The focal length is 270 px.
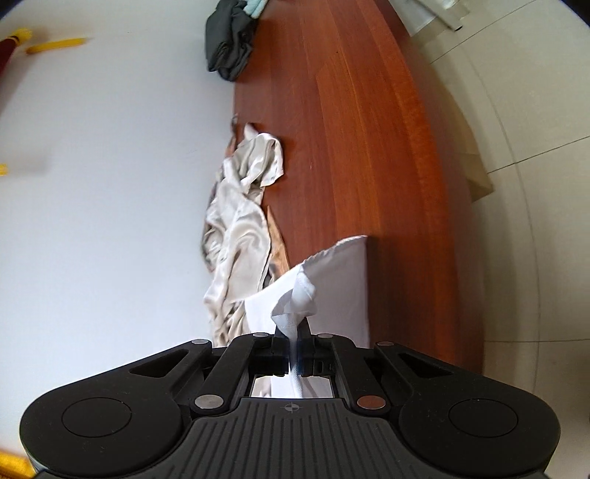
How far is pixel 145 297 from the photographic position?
0.69m

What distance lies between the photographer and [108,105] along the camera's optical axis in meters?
0.66

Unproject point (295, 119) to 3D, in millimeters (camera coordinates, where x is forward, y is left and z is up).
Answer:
(463, -4, 255)

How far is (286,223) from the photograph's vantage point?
501mm

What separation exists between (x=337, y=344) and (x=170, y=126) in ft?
3.03

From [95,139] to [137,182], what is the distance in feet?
0.74

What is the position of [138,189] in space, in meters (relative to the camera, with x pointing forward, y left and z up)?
(0.712, 0.460, 0.202)

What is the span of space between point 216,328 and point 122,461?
0.76 metres

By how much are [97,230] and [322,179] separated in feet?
2.15

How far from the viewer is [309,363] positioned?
9.4 cm

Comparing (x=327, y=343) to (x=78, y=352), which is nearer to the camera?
(x=327, y=343)

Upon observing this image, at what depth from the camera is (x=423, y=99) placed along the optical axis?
229mm

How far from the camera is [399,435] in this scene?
46 mm

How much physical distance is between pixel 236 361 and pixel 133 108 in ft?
3.20

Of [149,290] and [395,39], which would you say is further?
[149,290]

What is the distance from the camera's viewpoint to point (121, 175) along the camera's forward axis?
2.253 ft

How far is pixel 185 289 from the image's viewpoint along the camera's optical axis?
2.466ft

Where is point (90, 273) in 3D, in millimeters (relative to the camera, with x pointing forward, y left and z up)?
(621, 569, -46)

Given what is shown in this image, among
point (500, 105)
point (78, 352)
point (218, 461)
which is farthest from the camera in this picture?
point (500, 105)

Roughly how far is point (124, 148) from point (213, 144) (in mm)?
300

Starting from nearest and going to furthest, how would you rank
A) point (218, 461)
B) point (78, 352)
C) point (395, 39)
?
point (218, 461) → point (395, 39) → point (78, 352)

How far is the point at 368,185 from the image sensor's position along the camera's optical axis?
30.5 cm

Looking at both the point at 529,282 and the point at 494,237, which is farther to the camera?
the point at 494,237
